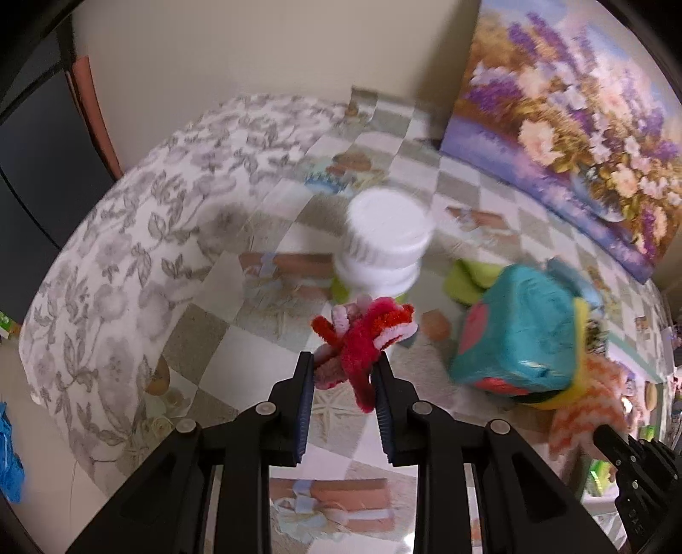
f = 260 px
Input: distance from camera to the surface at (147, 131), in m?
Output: 0.624 m
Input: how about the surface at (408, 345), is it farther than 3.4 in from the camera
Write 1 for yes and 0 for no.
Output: 1
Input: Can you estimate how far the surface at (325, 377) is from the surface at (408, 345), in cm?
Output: 11.5 cm
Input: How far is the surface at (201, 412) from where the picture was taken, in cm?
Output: 17.1 cm
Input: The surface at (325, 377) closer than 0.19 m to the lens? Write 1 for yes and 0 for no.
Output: 1
